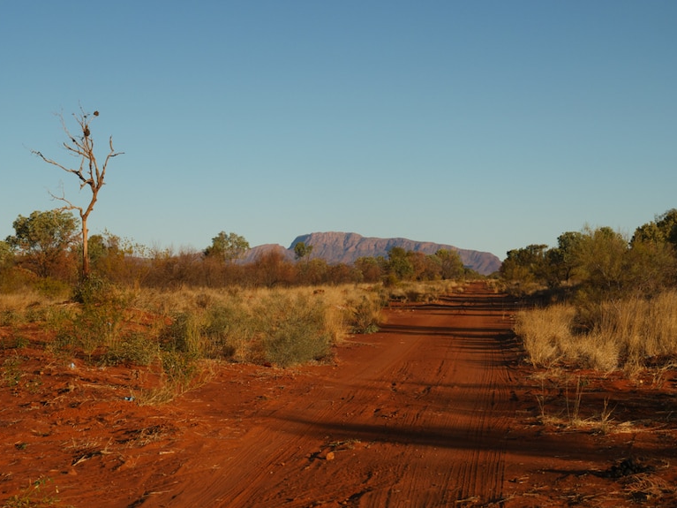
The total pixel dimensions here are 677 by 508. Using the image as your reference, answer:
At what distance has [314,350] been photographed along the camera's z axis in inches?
531

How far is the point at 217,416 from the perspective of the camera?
27.7ft

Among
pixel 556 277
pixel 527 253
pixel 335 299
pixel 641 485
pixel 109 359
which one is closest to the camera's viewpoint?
pixel 641 485

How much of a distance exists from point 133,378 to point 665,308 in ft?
41.1

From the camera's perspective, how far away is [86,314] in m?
11.6

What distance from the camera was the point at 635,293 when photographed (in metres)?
18.5

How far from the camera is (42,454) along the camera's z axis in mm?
6355

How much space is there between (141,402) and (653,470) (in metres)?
6.74

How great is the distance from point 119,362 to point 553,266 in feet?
136

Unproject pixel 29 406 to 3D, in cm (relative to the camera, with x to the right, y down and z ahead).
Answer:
(-451, 223, 803)

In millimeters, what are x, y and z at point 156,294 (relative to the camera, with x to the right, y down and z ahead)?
(-7972, 1784, 24263)

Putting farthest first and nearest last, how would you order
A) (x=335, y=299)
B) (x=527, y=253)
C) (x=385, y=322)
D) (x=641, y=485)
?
1. (x=527, y=253)
2. (x=335, y=299)
3. (x=385, y=322)
4. (x=641, y=485)

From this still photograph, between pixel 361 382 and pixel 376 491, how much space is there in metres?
5.82

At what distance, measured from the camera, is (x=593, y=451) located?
20.8ft

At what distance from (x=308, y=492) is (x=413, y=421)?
296 cm

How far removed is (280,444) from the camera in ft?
23.2

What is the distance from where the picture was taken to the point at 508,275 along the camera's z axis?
220ft

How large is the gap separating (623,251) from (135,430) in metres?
17.5

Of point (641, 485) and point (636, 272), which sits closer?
point (641, 485)

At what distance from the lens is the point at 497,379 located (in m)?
11.3

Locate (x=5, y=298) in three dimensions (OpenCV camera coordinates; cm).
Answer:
(-1251, 166, 2067)

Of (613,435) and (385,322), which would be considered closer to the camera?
(613,435)
